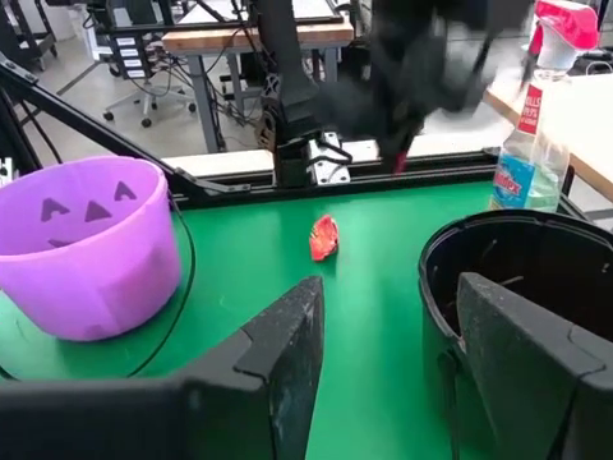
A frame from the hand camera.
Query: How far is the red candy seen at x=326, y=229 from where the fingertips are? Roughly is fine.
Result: 42cm.
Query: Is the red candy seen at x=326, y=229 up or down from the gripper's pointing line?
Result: Down.
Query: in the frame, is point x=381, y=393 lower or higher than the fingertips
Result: Lower.
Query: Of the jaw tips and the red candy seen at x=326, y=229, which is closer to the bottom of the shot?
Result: The jaw tips.
